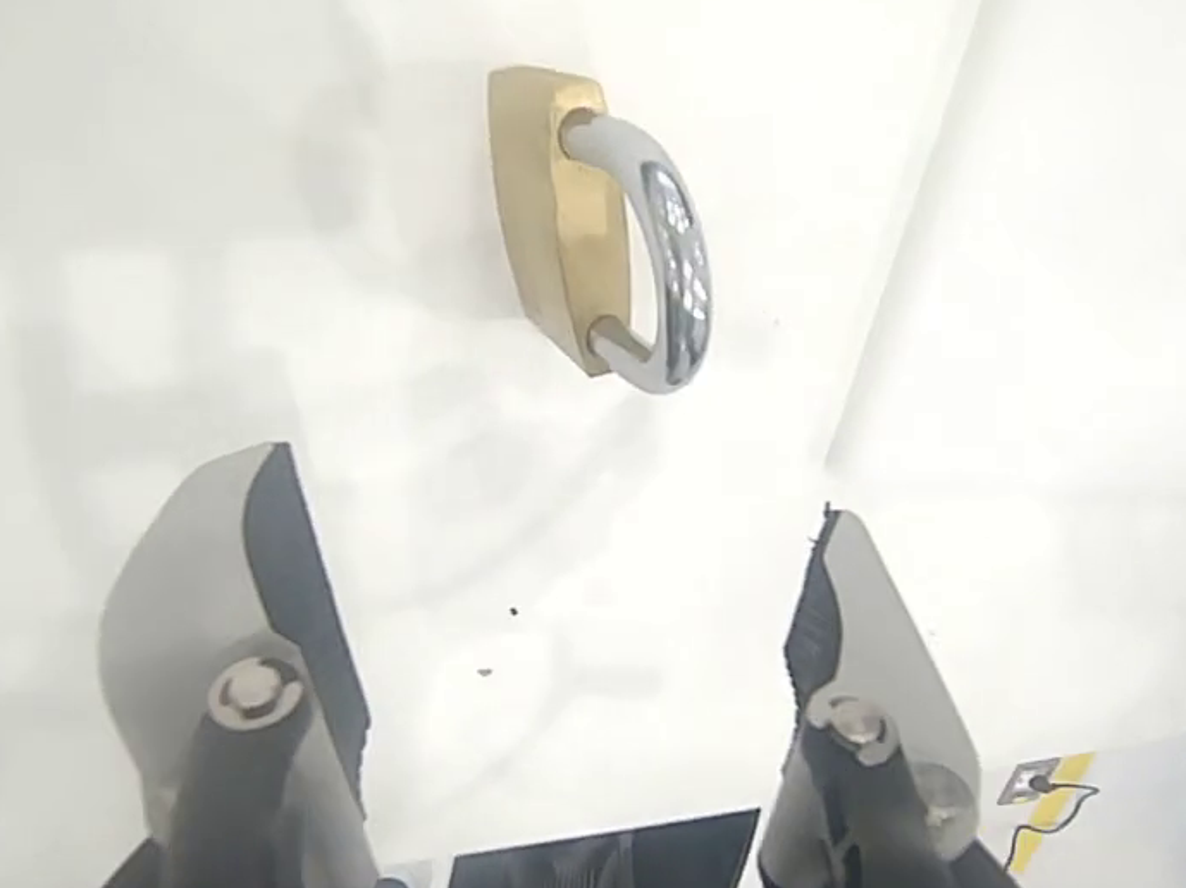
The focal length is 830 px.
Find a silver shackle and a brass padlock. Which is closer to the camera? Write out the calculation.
Silver shackle: at (670, 257), depth ≈ 10.1 cm
Brass padlock: at (560, 217), depth ≈ 12.8 cm
Comparison: 10.1 < 12.8
Closer to the camera: silver shackle
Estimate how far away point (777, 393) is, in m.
0.196
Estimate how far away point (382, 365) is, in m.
0.159
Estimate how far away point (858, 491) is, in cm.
22.2
